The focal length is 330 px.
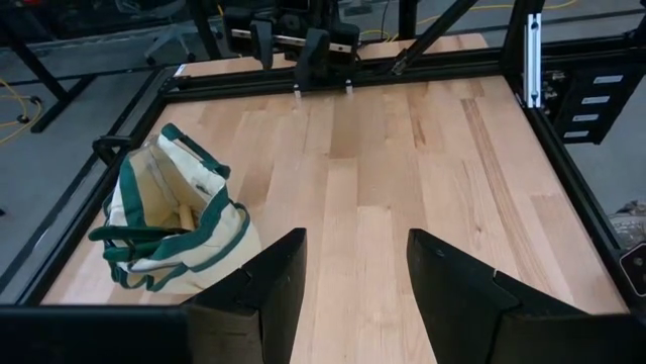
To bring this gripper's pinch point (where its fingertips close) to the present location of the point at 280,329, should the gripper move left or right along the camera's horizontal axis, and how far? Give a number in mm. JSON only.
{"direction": "left", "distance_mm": 20}

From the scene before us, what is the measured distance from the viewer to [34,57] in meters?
2.411

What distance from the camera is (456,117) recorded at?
578 mm

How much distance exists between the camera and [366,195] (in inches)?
19.27

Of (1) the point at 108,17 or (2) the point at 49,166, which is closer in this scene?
(2) the point at 49,166

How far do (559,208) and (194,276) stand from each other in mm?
461

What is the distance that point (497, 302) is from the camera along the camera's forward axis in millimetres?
61

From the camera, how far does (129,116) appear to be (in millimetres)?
2350

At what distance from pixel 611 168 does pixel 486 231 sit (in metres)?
1.410

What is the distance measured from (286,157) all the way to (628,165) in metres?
1.593

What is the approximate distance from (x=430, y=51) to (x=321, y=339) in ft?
2.116

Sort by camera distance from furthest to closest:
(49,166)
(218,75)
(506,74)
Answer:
(49,166) > (218,75) > (506,74)

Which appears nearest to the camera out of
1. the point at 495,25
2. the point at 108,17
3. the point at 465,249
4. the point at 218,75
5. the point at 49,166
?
the point at 465,249

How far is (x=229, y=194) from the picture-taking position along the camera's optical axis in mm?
529

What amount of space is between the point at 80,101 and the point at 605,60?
3.225 meters

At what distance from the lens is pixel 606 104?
663mm

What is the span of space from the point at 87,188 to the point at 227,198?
2038 millimetres

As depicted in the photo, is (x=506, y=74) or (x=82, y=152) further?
(x=82, y=152)

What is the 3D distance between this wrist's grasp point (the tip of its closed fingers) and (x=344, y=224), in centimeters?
35.4

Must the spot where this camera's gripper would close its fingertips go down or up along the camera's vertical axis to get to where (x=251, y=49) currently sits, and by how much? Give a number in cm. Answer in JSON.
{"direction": "up", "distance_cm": 21.7}

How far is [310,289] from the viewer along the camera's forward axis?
0.404 metres

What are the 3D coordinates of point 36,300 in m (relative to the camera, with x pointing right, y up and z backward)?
(-0.392, -0.157, -0.439)

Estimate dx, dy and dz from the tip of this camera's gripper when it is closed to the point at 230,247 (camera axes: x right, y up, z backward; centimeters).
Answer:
(-10.8, -4.5, -22.6)

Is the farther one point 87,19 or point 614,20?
point 87,19

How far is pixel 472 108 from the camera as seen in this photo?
589mm

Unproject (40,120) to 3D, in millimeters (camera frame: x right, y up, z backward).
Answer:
(-2145, 482, -2432)

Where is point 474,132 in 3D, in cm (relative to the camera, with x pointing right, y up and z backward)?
(25.1, 8.7, -54.7)
